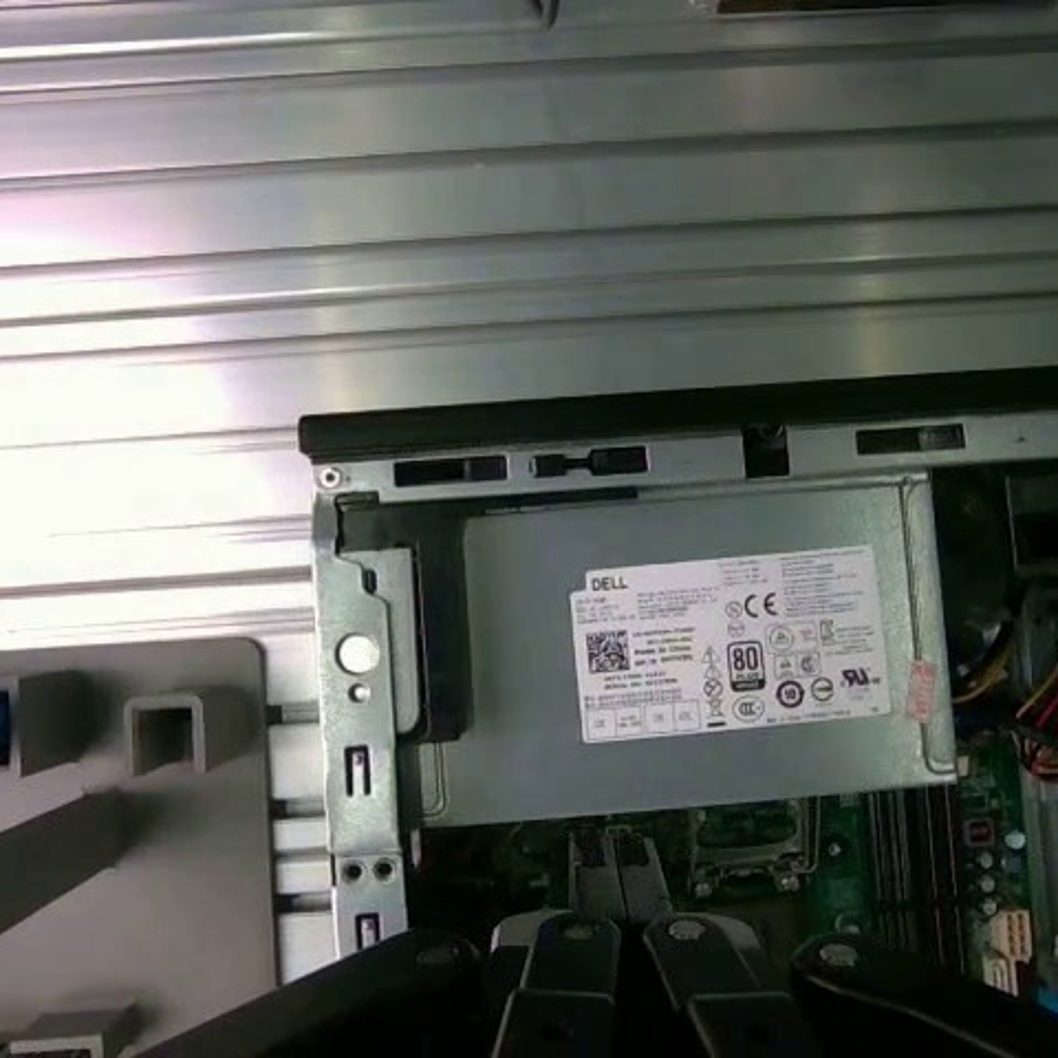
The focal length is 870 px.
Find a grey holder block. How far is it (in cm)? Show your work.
Pixel: (199, 728)
Edges: (125, 736), (255, 728)
Span in pixels = √((255 - 125)² + (736 - 728)²) = 130 px
Actual span ≈ 5.3 cm
Distance = focal length × actual span / span in pixels = 870 × 5.3 / 130 = 35.5 cm
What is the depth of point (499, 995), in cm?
10.3
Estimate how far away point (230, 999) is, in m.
0.36
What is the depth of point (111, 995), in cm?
35.6
